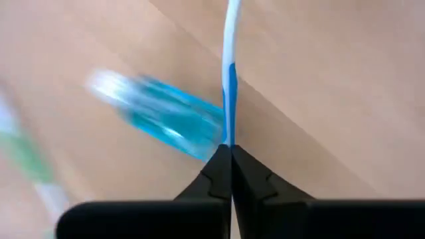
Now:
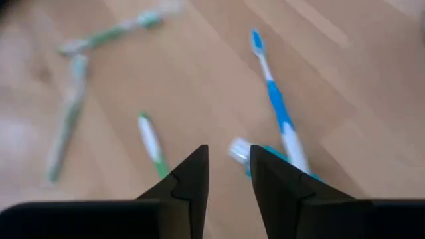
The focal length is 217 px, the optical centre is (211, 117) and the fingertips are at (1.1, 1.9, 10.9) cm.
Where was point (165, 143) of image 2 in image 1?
[24, 110]
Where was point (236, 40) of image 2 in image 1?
out of view
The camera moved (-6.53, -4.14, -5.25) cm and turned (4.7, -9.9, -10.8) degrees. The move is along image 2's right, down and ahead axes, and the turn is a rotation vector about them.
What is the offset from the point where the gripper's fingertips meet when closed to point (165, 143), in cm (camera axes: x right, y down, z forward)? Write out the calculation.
In image 1: (24, 110)
Lens distortion: small
Without the rotation = (24, 110) rotated by (-4.7, 9.9, 10.8) degrees = (84, 100)
Parallax in x = 84 - 165 = -81 px
Pixels from centre = 84 - 211 = -127 px
Depth = (focal length · move right - pixels from centre · move ahead) / parallax = (217 · (-6.53) - (-127) · (-5.25)) / (-81) = (-1417.01 - 666.75) / (-81) = -2083.76 / (-81) = 25.7 cm
Right of the camera ≈ -5.6 cm
Down from the camera ≈ 3.0 cm
Offset = (right, down, depth) - fingertips = (-5.6, 3.0, 25.7) - (1.1, 1.9, 10.9) = (-6.7, 1.1, 14.8) cm
If I closed now, would that point be between the fingertips? no
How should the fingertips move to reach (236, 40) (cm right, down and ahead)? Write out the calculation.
In image 1: out of view, so can't triangulate
Depth ≈ 25.9 cm
Right of the camera = (x - centre x) · depth / focal length = (236 - 211) · 25.9 / 217 = 3.0 cm
Down from the camera = (y - centre y) · depth / focal length = (40 - 117) · 25.9 / 217 = -9.2 cm
Offset = (right, down, depth) - fingertips = (3.0, -9.2, 25.9) - (1.1, 1.9, 10.9) = (1.9, -11.1, 15.0) cm
If I closed now, would that point be between the fingertips? no
